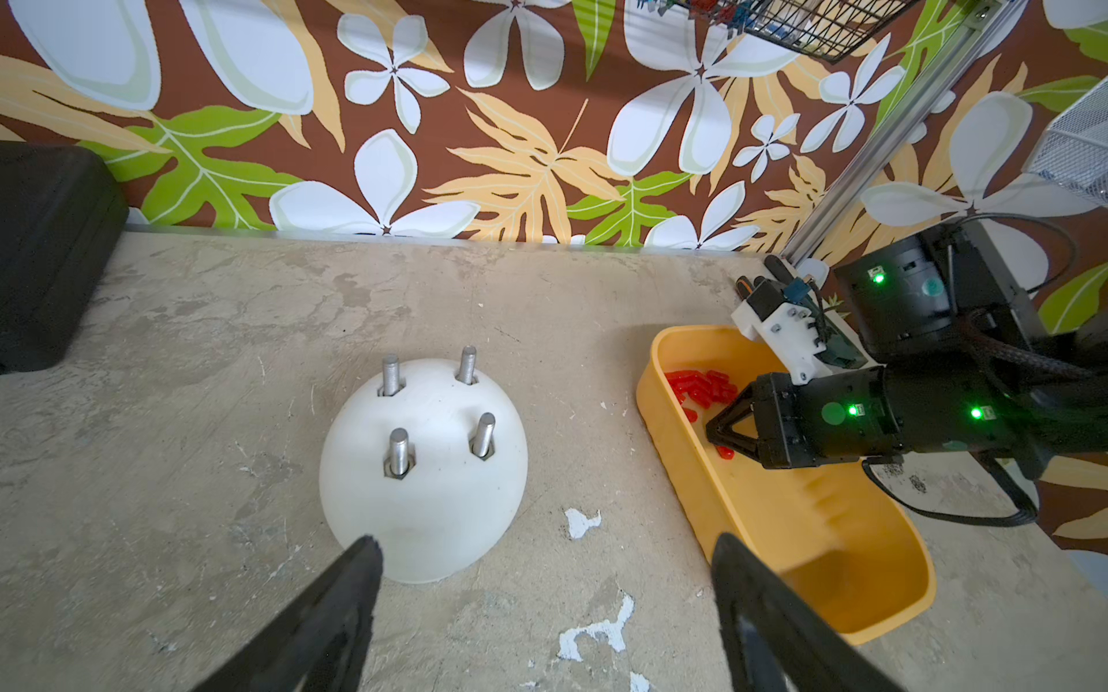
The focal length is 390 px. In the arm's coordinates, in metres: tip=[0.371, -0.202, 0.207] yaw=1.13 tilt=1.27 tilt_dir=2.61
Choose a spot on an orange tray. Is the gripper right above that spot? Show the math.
Orange tray: at (813, 520)
Going straight down, the gripper lands at: (459, 675)
Error right in the picture ≈ 0.304 m
Error up in the picture ≈ 0.110 m
Picture right, in the arm's axes = (cos(yaw), sin(yaw)) = (cos(1.13), sin(1.13)) = (0.427, 0.904)
Picture up, in the arm's axes = (-sin(yaw), cos(yaw)) = (-0.904, 0.427)
Move = error right × picture right + error up × picture up = 0.304 × (0.427, 0.904) + 0.110 × (-0.904, 0.427) = (0.030, 0.322) m
Goal = tip + move = (0.371, -0.202) + (0.030, 0.322) = (0.401, 0.120) m
Length of the move = √(0.030² + 0.322²) = 0.323 m
Lined up (within 0.02 m)? 0.323 ≥ 0.02, so no
